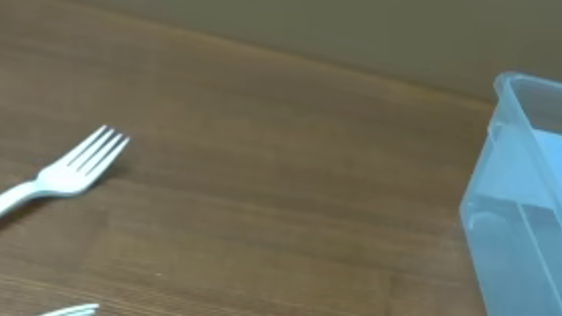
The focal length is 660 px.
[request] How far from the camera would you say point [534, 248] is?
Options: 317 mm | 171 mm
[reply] 317 mm
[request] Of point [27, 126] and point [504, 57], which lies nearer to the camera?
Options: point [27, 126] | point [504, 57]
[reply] point [27, 126]
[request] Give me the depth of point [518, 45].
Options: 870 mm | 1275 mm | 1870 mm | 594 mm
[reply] 594 mm
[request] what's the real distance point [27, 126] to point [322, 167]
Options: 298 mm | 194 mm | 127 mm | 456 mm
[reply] 194 mm
